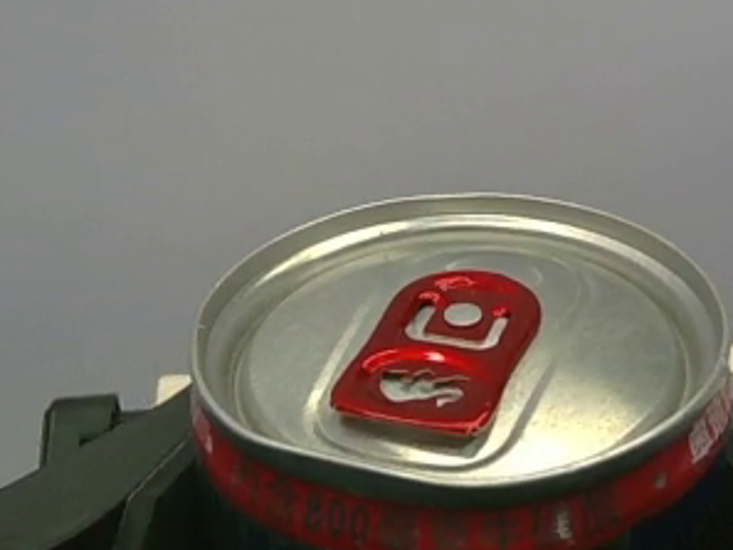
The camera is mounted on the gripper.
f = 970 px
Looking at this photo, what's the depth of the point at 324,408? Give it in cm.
Depth: 8.6 cm.
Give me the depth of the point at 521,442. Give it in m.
Roughly 0.081 m.
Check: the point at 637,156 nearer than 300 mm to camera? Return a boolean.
False
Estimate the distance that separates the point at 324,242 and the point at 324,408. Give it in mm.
Best guess: 26 mm.
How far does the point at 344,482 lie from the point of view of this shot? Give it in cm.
Its depth is about 8.0 cm.
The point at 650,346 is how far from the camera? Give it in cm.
I'd estimate 9.1 cm.
